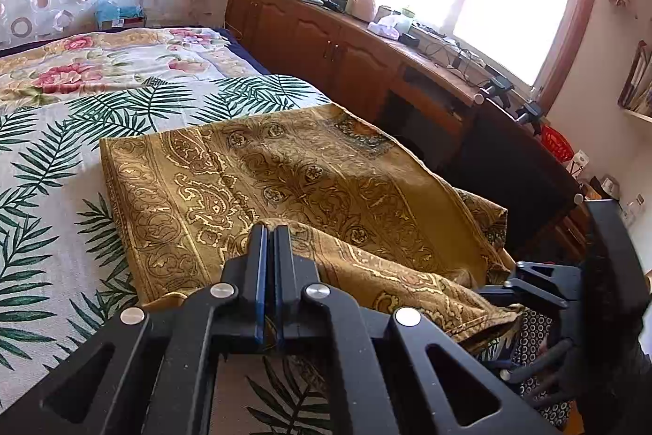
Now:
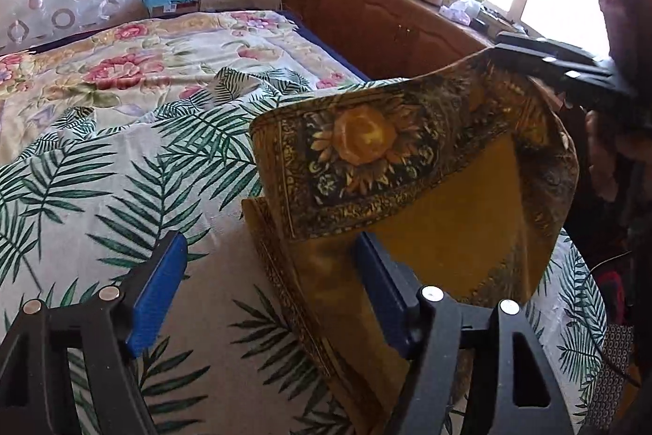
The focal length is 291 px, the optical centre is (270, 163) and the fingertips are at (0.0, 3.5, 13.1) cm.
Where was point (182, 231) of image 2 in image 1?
[65, 161]
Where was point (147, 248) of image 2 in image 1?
[43, 169]
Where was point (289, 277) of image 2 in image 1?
[114, 179]
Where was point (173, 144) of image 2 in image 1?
[75, 114]
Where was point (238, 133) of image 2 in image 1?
[119, 108]
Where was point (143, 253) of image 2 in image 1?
[40, 172]
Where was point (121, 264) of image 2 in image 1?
[26, 178]
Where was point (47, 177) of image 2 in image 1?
out of view
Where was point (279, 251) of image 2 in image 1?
[111, 163]
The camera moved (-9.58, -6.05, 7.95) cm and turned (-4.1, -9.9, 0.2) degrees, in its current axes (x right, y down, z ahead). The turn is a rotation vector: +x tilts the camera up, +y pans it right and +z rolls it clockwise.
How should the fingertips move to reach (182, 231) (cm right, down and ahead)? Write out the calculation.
Match in image 1: (65, 161)
Lens distortion: significant, but it mostly cancels in the depth
Without the rotation = (65, 161) rotated by (4.1, 9.9, -0.2) degrees = (132, 142)
Shift in y = 142 - 231 = -89 px
Pixels from centre = 142 - 163 = -21 px
Depth = (focal length · move down - pixels from centre · move ahead) / shift = (291 · (-6.05) - (-21) · 7.95) / (-89) = (-1760.55 - (-166.95)) / (-89) = -1593.6 / (-89) = 17.9 cm
Right of the camera ≈ -5.7 cm
Down from the camera ≈ 4.4 cm
Offset = (right, down, depth) - fingertips = (-5.7, 4.4, 17.9) - (0.0, 3.5, 13.1) = (-5.7, 0.9, 4.8) cm
Would the fingertips close on that exact spot? no
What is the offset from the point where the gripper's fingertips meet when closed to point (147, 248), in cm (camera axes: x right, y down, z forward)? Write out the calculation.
Match in image 1: (43, 169)
Lens distortion: significant, but it mostly cancels in the depth
Without the rotation = (43, 169) rotated by (4.1, 9.9, -0.2) degrees = (115, 149)
Shift in y = 149 - 248 = -99 px
Pixels from centre = 149 - 163 = -14 px
Depth = (focal length · move down - pixels from centre · move ahead) / shift = (291 · (-6.05) - (-14) · 7.95) / (-99) = (-1760.55 - (-111.3)) / (-99) = -1649.25 / (-99) = 16.7 cm
Right of the camera ≈ -7.8 cm
Down from the camera ≈ 5.4 cm
Offset = (right, down, depth) - fingertips = (-7.8, 5.4, 16.7) - (0.0, 3.5, 13.1) = (-7.8, 1.9, 3.6) cm
Would the fingertips close on that exact spot? no
